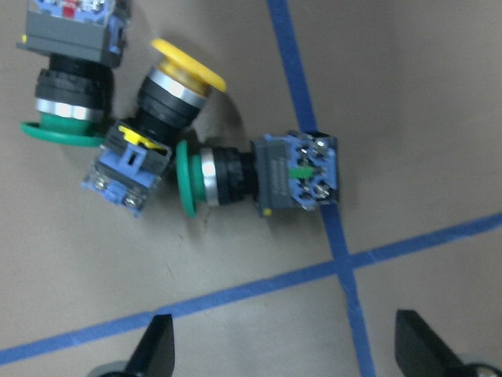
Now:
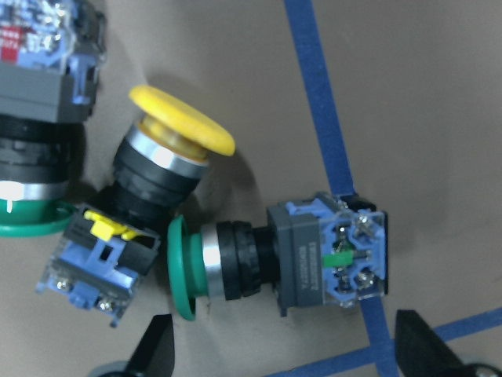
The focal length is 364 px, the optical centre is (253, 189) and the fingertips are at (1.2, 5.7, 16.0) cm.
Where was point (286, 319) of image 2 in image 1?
[266, 233]
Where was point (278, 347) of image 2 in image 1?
[260, 257]
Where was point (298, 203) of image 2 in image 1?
[273, 135]
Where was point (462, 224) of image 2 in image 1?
[401, 160]
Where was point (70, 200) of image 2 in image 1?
[104, 126]
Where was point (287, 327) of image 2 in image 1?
[267, 241]
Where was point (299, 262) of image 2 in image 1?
[272, 172]
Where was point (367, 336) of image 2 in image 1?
[330, 251]
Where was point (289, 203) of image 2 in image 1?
[266, 134]
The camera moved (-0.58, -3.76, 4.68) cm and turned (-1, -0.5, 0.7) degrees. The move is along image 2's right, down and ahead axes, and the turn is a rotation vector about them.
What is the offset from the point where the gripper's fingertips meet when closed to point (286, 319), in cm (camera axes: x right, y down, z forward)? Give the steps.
In image 1: (266, 233)
Lens distortion: small
Corrected for the turn = (266, 233) rotated by (1, 0.5, -0.7) degrees = (270, 226)
Shift in y = 226 - 319 = -93 px
Pixels from centre = 226 - 189 = 37 px
Depth = (focal length × move down - pixels from centre × move ahead) / shift = (364 × (-3.76) - 37 × 4.68) / (-93) = (-1368.64 - 173.16) / (-93) = -1541.8 / (-93) = 16.6 cm
Right of the camera = (x - centre x) × depth / focal length = (286 - 253) × 16.6 / 364 = 1.5 cm
Down from the camera = (y - centre y) × depth / focal length = (319 - 189) × 16.6 / 364 = 5.9 cm
From the fingertips = (right, down, depth) - fingertips = (1.5, 5.9, 16.6) - (1.2, 5.7, 16.0) = (0.3, 0.2, 0.6) cm
Would closing now pinch that exact spot? maybe
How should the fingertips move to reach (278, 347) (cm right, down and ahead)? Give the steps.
In image 1: (260, 257)
Lens distortion: small
Corrected for the turn = (260, 257) rotated by (1, 0.5, -0.7) degrees = (264, 250)
Shift in y = 250 - 347 = -97 px
Pixels from centre = 250 - 189 = 61 px
Depth = (focal length × move down - pixels from centre × move ahead) / shift = (364 × (-3.76) - 61 × 4.68) / (-97) = (-1368.64 - 285.48) / (-97) = -1654.12 / (-97) = 17.1 cm
Right of the camera = (x - centre x) × depth / focal length = (278 - 253) × 17.1 / 364 = 1.2 cm
Down from the camera = (y - centre y) × depth / focal length = (347 - 189) × 17.1 / 364 = 7.4 cm
From the fingertips = (right, down, depth) - fingertips = (1.2, 7.4, 17.1) - (1.2, 5.7, 16.0) = (0.0, 1.7, 1.1) cm
Would closing now pinch that exact spot? maybe
